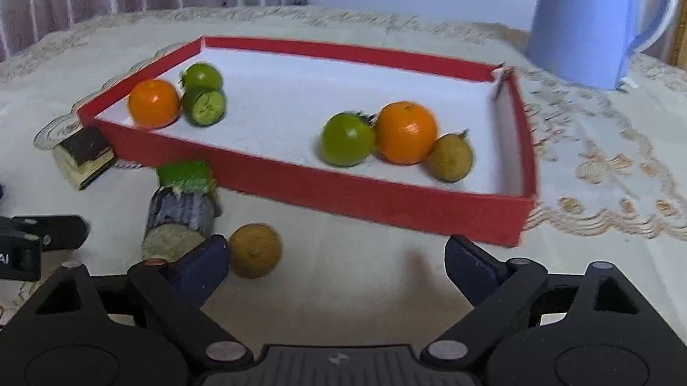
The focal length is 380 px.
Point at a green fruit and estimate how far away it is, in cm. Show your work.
Pixel: (347, 138)
Opposite edges: (320, 139), (374, 139)
Apparent span = 374 - 320 = 54 px
True span ~ 3.3 cm
Depth = focal length * true span / apparent span = 380 * 3.3 / 54 = 23.2 cm
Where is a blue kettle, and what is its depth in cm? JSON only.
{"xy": [586, 35], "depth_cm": 37.1}
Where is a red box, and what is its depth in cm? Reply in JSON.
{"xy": [440, 208], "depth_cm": 17.7}
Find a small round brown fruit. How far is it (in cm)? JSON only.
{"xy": [255, 245], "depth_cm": 15.7}
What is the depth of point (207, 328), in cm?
6.2
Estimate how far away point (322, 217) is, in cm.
20.0
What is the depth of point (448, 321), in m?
0.147
